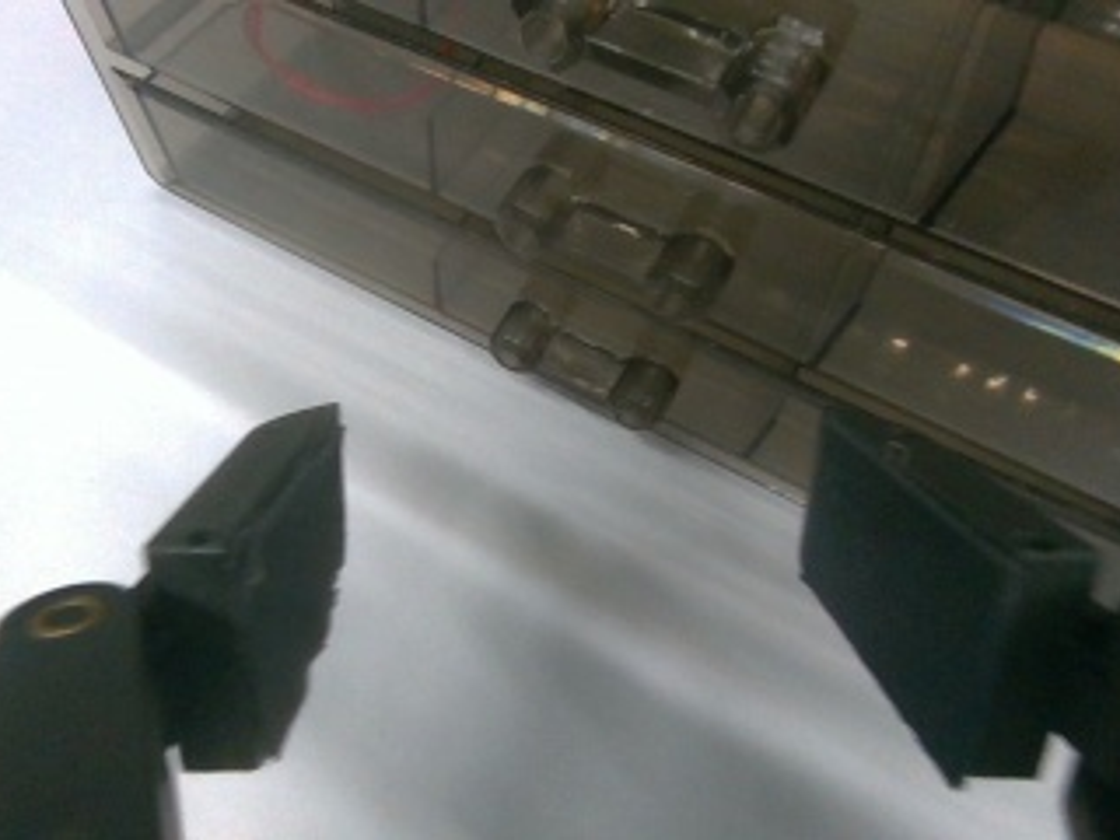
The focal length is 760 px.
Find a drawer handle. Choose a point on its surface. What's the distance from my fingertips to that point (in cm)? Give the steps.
Where the fingertips would meet: at (559, 463), depth ≈ 11.2 cm
Drawer handle: at (558, 225), depth ≈ 12.4 cm
Forward = object depth - fingertip depth = 12.4 - 11.2 = 1.2 cm
Right of the fingertips ≈ 0.1 cm
Down from the fingertips ≈ -3.8 cm
Total distance = √(forward² + right² + down²) = √(1.2² + 0.1² + (-3.8)²) = 4.0 cm
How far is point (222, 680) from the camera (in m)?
0.069
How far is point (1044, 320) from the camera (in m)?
0.095
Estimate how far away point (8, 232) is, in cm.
18.0
